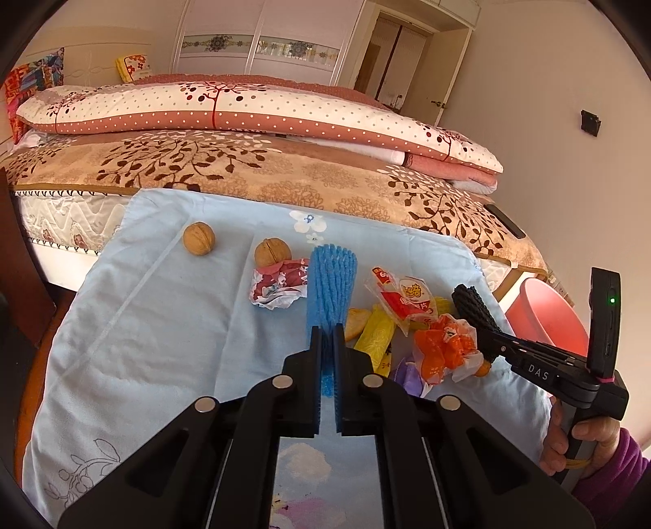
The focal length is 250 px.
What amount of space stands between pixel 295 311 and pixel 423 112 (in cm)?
303.2

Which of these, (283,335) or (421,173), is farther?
(421,173)

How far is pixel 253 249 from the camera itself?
0.864 feet

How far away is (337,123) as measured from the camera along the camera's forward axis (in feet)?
1.687

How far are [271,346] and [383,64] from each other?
12.221 ft

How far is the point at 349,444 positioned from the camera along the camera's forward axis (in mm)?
142

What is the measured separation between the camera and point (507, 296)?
609mm

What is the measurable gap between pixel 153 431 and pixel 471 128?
2524mm

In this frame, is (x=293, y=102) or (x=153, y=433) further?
(x=293, y=102)

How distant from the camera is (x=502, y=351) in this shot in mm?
193

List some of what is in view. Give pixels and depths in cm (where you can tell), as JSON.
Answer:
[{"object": "crumpled red wrapper", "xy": [279, 283], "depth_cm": 21.4}, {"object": "blue foam net sleeve", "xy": [332, 285]}, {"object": "light blue cloth", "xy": [143, 326], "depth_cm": 15.9}]

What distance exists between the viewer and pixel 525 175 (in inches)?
47.89

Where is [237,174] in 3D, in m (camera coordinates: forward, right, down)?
(0.375, -0.146, -0.155)

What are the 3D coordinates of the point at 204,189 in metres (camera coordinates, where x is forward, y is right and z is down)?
(0.342, -0.190, -0.123)

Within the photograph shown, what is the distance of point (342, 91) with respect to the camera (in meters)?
1.267

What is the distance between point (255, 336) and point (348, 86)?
10.212 ft

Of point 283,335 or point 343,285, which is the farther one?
point 283,335

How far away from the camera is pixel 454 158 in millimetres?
588
